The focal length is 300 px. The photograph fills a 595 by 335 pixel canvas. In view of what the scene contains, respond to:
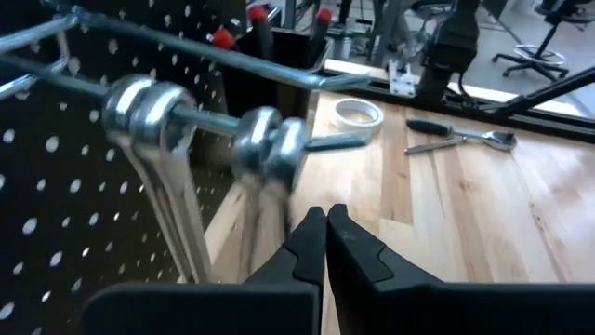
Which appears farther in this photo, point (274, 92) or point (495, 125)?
point (495, 125)

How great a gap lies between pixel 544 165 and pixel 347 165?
36.3 centimetres

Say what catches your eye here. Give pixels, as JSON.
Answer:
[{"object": "silver wrenches", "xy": [186, 186]}]

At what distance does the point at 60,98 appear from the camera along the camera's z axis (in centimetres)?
13.0

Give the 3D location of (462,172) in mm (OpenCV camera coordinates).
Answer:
(268, 4, 493)

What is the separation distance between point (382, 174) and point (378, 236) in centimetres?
12.3

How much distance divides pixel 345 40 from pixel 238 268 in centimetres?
301.8

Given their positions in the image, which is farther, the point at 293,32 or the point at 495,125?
the point at 495,125

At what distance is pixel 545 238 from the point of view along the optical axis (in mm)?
401

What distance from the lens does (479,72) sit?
3.015 meters

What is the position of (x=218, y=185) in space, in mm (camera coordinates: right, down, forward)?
(-96, 19, 359)

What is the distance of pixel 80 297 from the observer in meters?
0.170

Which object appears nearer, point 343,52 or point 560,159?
point 560,159

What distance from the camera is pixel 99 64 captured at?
0.476 feet

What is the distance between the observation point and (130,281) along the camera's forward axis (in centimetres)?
21.5

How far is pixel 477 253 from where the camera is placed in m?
0.374

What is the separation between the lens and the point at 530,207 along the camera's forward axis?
44.4cm

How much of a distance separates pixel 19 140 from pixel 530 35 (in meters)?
4.796
